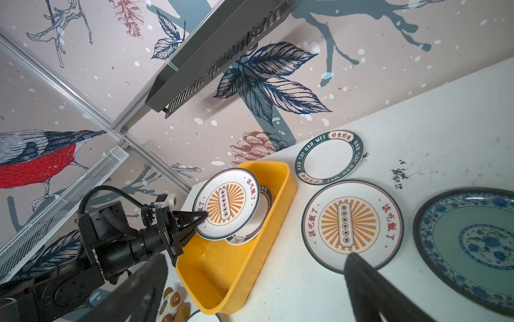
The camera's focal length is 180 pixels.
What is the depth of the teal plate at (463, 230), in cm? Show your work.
Real size: about 14.0 cm
Edge pixels: (463, 188), (463, 295)
Apparent size = 295 - 188 = 107 px
Distance from the camera = focal length * real size / apparent size = 180 * 14.0 / 107 = 23.6 cm
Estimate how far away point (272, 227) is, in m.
0.41
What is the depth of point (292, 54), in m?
0.48
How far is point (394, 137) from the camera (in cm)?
41.8
